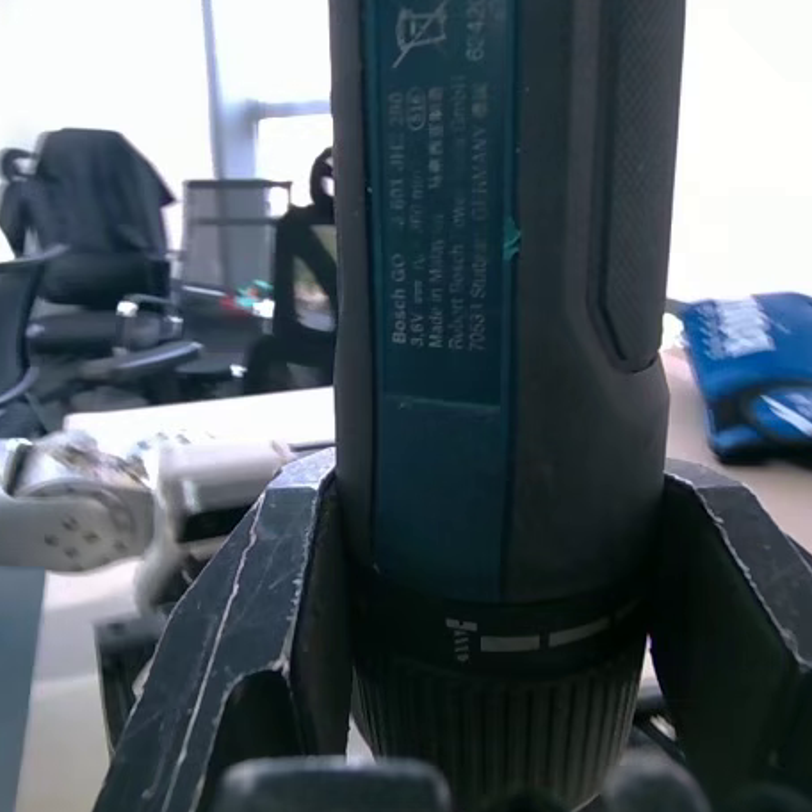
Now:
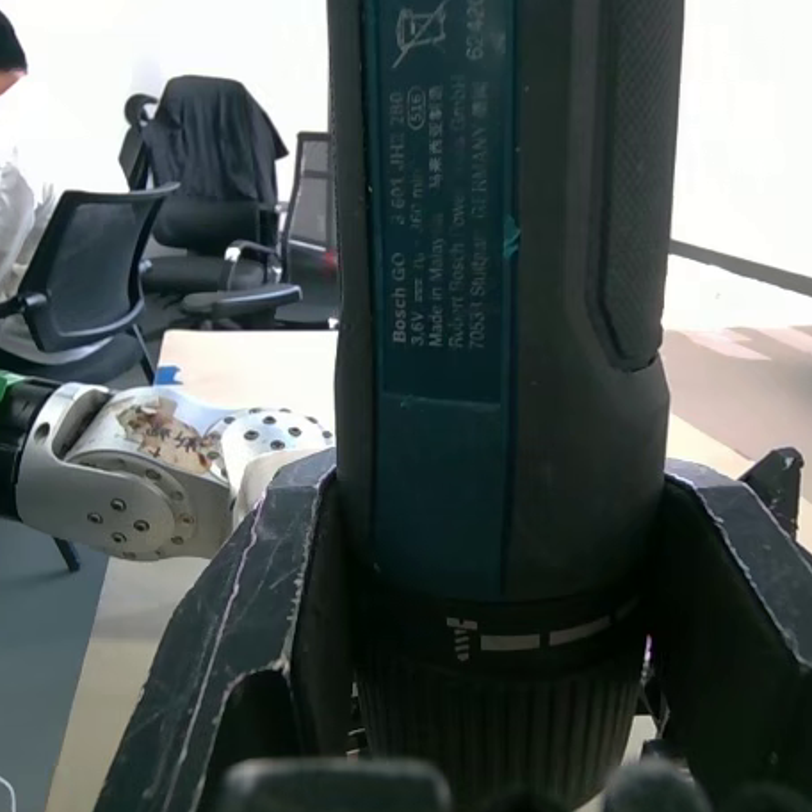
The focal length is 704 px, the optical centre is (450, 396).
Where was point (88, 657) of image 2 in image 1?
[26, 764]
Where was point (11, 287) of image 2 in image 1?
out of view
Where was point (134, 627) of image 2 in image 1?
[68, 727]
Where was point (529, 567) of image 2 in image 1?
on the gripper
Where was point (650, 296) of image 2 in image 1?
on the gripper
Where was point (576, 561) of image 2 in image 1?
on the gripper
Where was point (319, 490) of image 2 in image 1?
on the gripper
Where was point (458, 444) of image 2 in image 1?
on the gripper
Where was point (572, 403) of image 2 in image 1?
on the gripper
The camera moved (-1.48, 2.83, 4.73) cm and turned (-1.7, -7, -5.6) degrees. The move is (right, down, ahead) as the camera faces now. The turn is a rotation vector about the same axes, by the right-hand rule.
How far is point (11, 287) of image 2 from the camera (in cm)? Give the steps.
In image 1: out of view, so can't triangulate
Depth by eye ≈ 142.0 cm
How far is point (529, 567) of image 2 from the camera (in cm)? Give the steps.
In image 1: it moves with the camera, so can't triangulate
Depth by eye ≈ 7.0 cm
